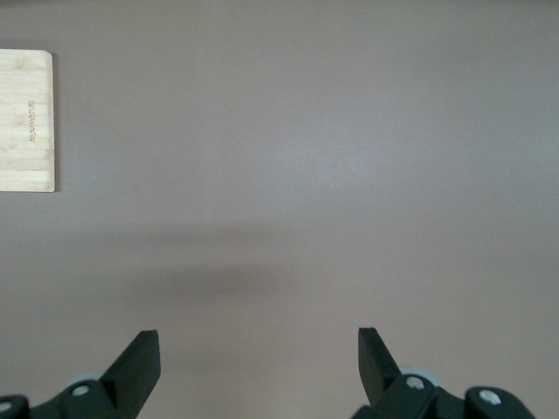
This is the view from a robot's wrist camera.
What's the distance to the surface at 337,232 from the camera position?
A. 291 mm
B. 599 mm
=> B.
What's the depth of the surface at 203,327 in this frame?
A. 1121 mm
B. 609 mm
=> B.
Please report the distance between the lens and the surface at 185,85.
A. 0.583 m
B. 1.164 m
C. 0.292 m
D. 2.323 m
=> A.
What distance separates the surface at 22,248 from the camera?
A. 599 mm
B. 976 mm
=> A.
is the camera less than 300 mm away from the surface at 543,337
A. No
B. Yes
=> A.
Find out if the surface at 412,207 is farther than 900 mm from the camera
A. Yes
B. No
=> B.
